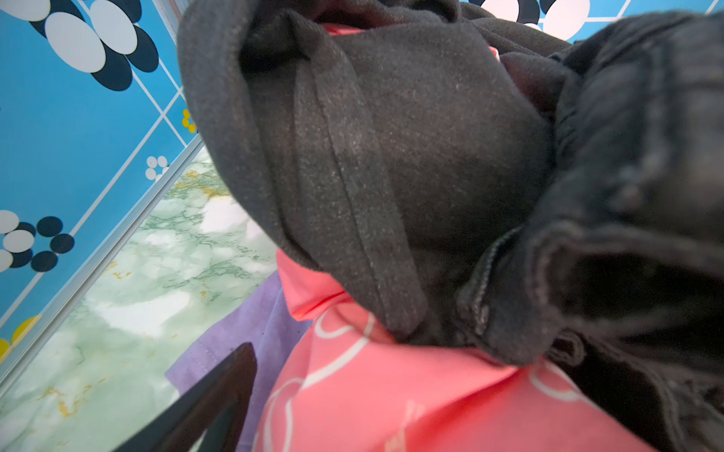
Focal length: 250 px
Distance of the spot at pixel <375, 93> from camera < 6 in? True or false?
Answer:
True.
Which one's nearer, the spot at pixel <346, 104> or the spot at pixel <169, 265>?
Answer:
The spot at pixel <346, 104>.
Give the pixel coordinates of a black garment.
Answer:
<411, 136>
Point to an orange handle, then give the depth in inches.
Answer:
There isn't an orange handle in this view.
